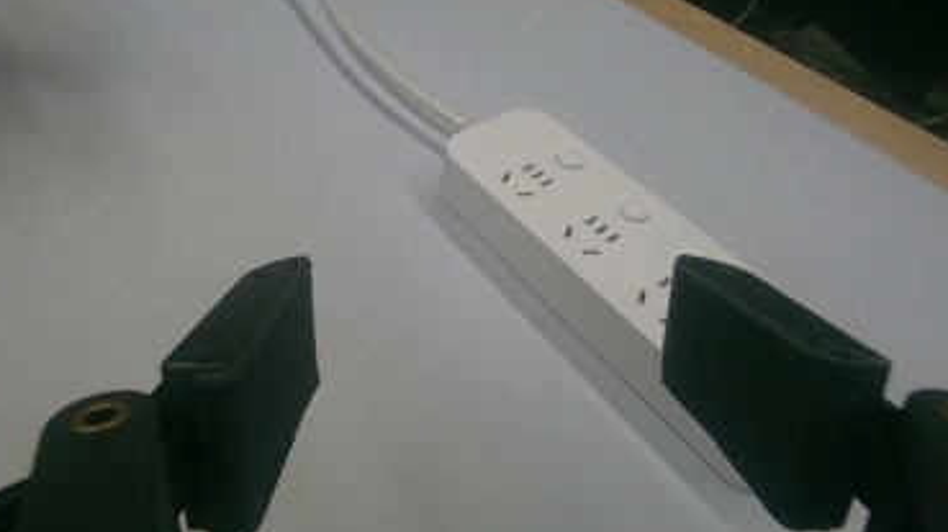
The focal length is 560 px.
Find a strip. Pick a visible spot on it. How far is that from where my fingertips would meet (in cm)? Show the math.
Where the fingertips would meet: pixel (472, 289), depth: about 11.2 cm
Strip: pixel (579, 224), depth: about 24.6 cm
Forward = object depth - fingertip depth = 24.6 - 11.2 = 13.4 cm
Right of the fingertips: about 5.8 cm
Down from the fingertips: about -2.0 cm
Total distance = sqrt(forward^2 + right^2 + down^2) = sqrt(13.4^2 + 5.8^2 + (-2.0)^2) = 14.7 cm
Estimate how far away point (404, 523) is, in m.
0.191
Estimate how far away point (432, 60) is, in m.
0.384
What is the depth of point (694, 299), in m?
0.091
